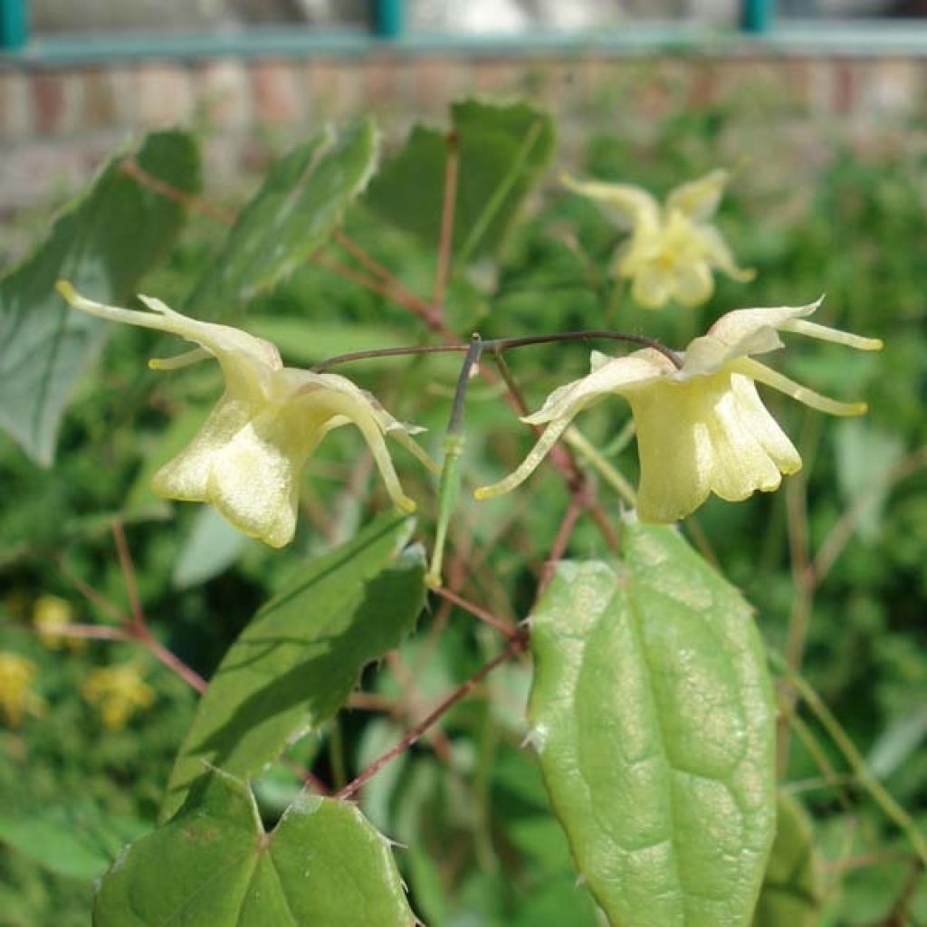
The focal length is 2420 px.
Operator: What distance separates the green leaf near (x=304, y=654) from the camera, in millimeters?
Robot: 243 mm
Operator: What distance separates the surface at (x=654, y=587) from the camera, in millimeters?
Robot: 249 mm
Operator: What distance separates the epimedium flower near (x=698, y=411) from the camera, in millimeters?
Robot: 222 mm
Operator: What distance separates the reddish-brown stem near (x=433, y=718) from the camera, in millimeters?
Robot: 231 mm
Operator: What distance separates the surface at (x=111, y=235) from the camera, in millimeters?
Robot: 305 mm
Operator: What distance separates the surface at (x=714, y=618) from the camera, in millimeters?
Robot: 247 mm
